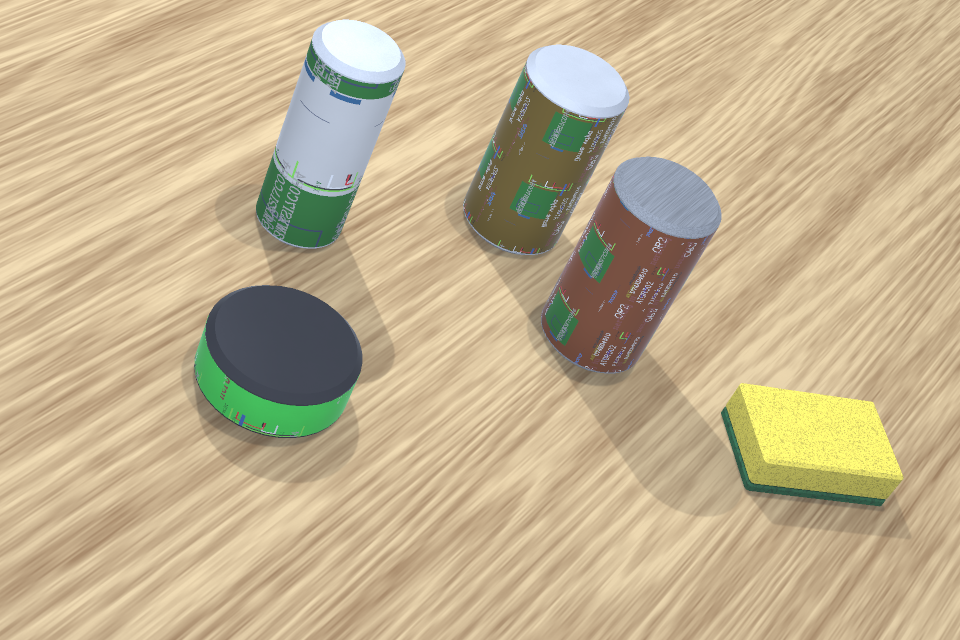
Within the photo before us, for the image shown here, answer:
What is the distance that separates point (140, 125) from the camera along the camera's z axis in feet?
3.197

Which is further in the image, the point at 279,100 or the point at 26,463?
the point at 279,100

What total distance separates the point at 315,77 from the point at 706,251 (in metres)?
0.336

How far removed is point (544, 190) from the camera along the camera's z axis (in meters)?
0.971

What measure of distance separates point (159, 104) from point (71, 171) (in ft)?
0.302

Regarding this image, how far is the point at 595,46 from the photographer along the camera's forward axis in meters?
1.220

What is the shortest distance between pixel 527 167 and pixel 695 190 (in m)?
0.109

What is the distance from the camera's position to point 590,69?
0.961 metres

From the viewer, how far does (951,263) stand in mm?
1180

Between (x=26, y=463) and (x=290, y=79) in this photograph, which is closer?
(x=26, y=463)

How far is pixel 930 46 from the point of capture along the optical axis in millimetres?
1415

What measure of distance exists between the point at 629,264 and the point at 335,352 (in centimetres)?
17.5

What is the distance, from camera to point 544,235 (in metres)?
1.001

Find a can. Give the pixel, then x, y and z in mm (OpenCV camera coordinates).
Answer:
(630, 264), at (84, -31, 898)

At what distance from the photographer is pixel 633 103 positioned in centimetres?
118.3

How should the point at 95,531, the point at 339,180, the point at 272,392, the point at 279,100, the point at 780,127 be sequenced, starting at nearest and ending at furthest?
the point at 95,531 < the point at 272,392 < the point at 339,180 < the point at 279,100 < the point at 780,127

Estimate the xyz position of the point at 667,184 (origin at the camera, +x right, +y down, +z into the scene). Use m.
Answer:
(0.106, -0.076, 0.905)

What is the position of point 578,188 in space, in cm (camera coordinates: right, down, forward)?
(6.0, -8.1, 98.2)
